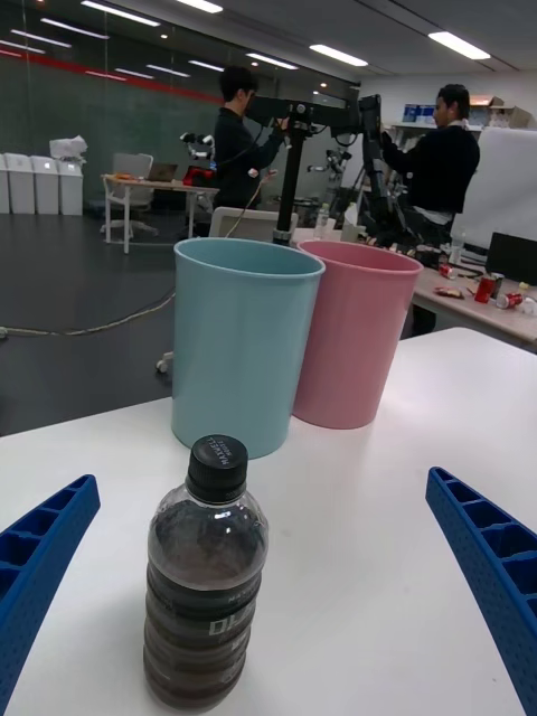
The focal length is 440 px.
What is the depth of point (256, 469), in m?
0.499
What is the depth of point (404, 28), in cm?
534.5
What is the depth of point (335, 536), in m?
0.419
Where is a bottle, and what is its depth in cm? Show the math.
Position in the image: (206, 576)
Opposite edges: (146, 569), (260, 574)
Apparent span = sqrt((260 - 146)**2 + (574 - 569)**2) = 114 px
Actual span ~ 6.3 cm
Depth = focal length * actual span / apparent span = 440 * 6.3 / 114 = 24.3 cm
